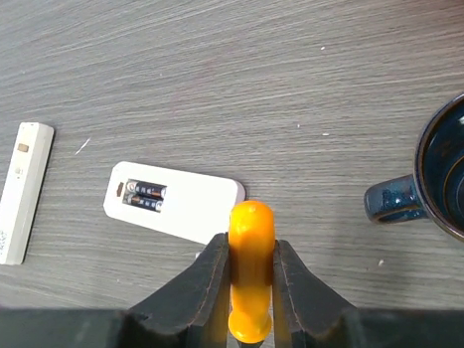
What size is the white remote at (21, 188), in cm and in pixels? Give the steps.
True size: about 14.7 cm
Opposite edges: (3, 263), (37, 123)
Apparent size = sqrt((37 - 3)^2 + (263 - 123)^2) = 144 px
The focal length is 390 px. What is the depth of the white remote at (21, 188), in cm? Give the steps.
Depth = focal length * true size / apparent size = 390 * 14.7 / 144 = 39.8 cm
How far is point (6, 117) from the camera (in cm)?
47.6
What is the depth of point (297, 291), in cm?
9.0
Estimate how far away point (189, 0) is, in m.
0.351
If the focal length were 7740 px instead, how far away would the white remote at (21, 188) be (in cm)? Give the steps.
Depth = focal length * true size / apparent size = 7740 * 14.7 / 144 = 790.1 cm
